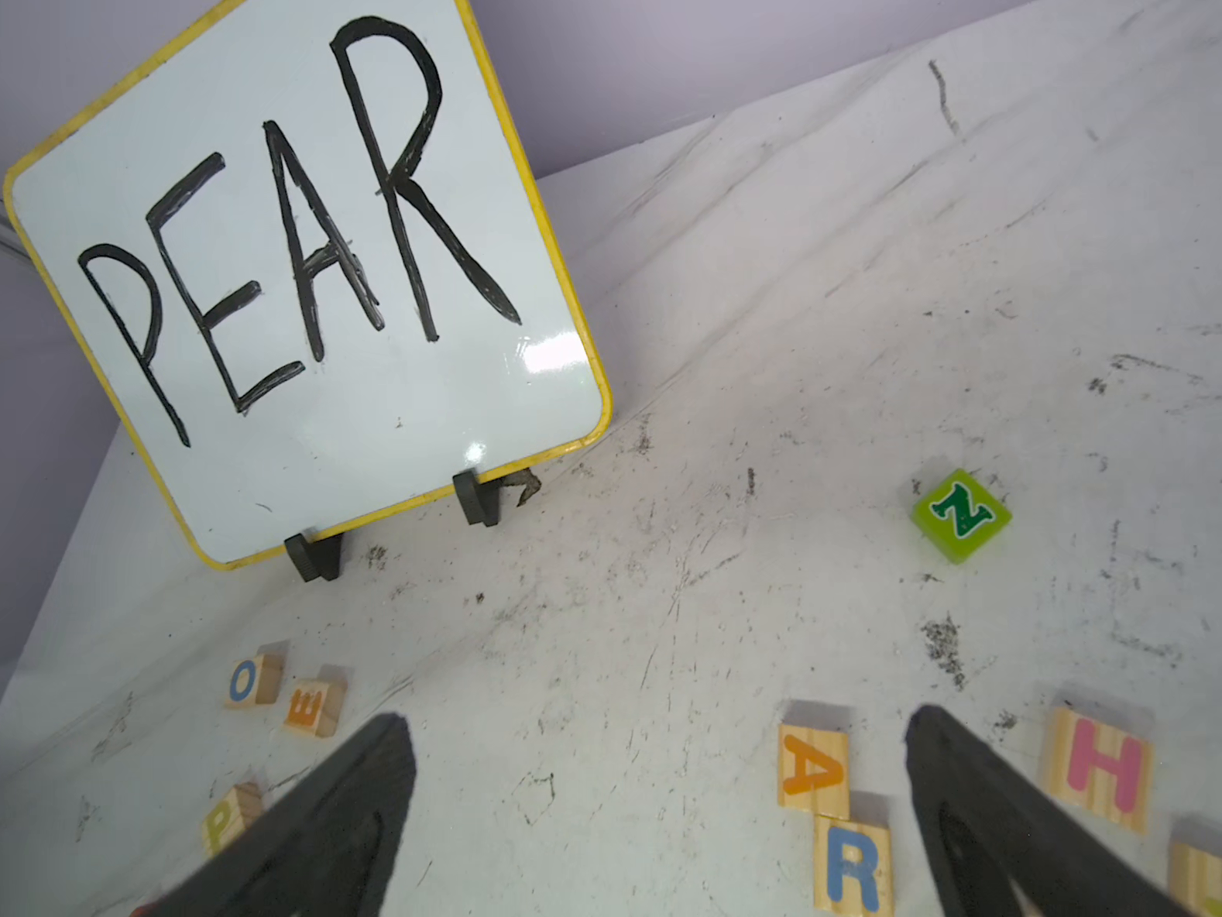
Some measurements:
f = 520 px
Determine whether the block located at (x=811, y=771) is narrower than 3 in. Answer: yep
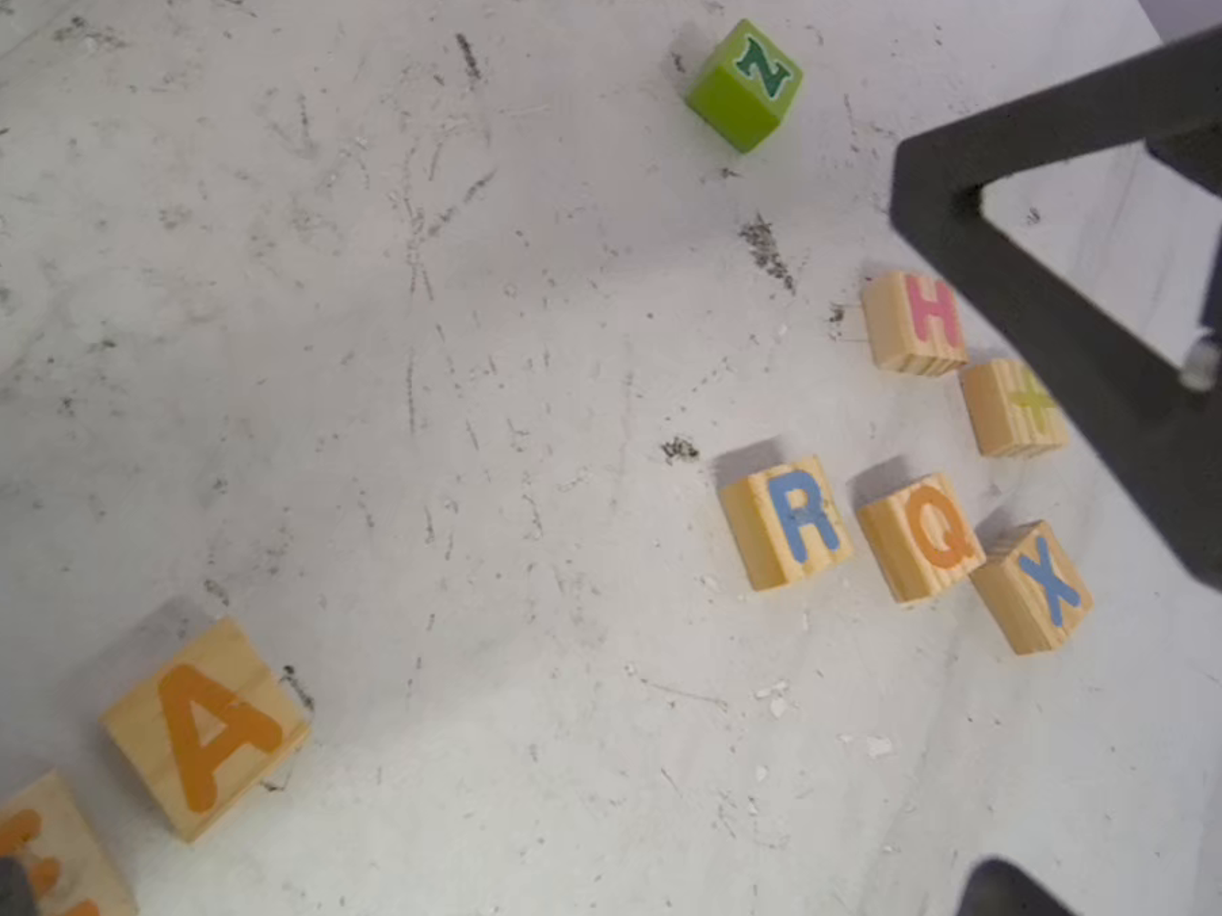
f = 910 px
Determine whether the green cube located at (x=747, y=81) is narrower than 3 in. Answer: yep
